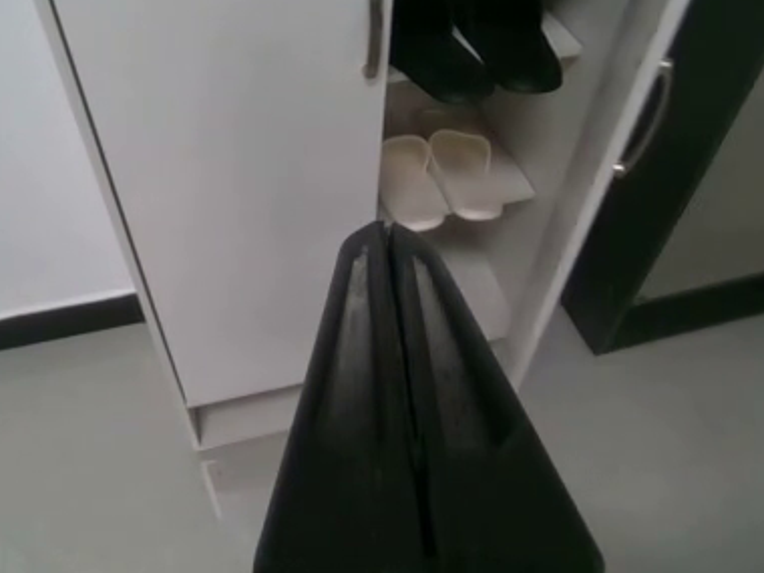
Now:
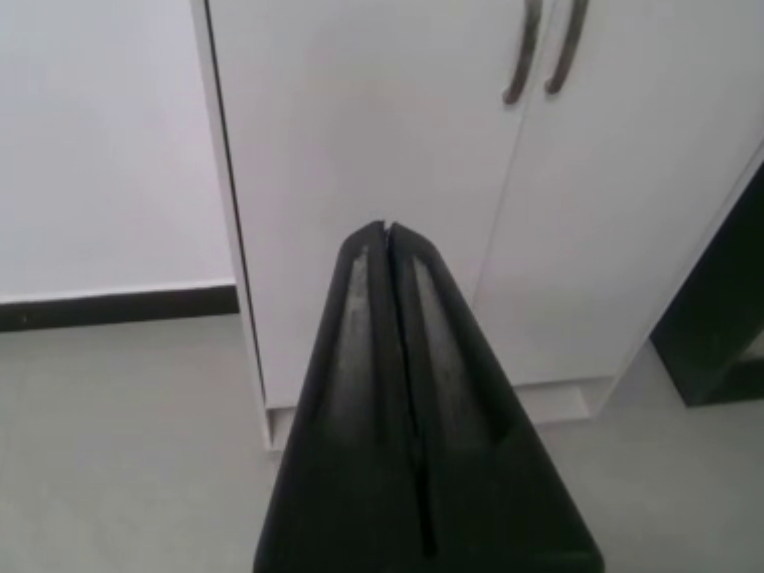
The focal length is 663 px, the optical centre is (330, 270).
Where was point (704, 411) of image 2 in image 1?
[610, 358]
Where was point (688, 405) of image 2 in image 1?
[595, 354]
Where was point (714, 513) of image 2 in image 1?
[627, 452]
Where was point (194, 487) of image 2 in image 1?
[125, 498]
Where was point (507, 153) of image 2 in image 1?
[378, 129]
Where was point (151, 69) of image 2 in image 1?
[26, 81]
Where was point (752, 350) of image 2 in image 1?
[643, 294]
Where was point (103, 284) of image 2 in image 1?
[9, 306]
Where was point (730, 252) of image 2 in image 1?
[612, 205]
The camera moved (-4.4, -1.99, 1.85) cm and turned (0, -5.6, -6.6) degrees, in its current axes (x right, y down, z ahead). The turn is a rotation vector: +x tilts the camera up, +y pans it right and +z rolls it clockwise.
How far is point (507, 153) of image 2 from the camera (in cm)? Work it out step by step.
Same point in image 1: (378, 129)
Lens distortion: small
Corrected for the turn = (378, 129) rotated by (0, 5.6, 6.6) degrees = (460, 137)
Parallax in x = 460 - 507 = -47 px
Pixels from centre = 460 - 330 = 130 px
Depth = (focal length * move right - pixels from centre * move ahead) / parallax = (663 * (-4.4) - 130 * 1.85) / (-47) = (-2917.2 - 240.5) / (-47) = -3157.7 / (-47) = 67.2 cm
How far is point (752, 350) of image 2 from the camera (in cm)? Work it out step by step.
Same point in image 1: (643, 294)
Lens distortion: too large to triangulate
Depth ~ 106.8 cm
